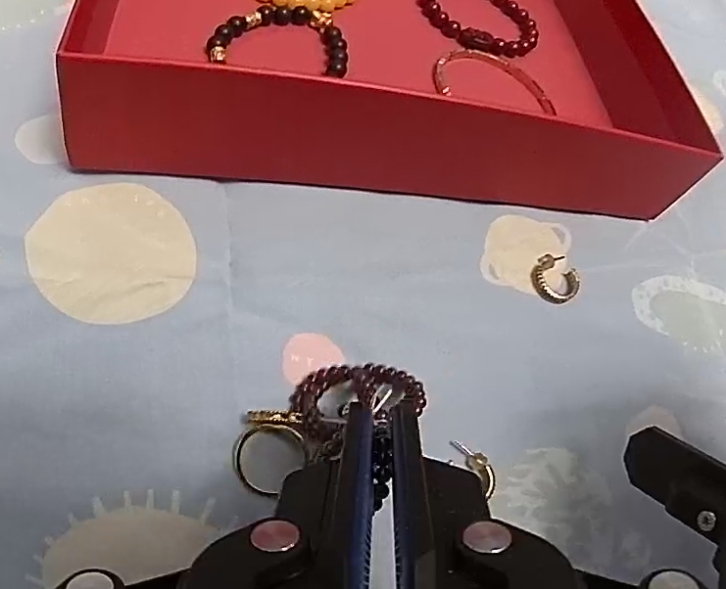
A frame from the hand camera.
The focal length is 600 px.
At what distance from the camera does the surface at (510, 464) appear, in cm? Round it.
18

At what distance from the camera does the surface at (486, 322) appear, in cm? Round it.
20

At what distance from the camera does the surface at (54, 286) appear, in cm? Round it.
16

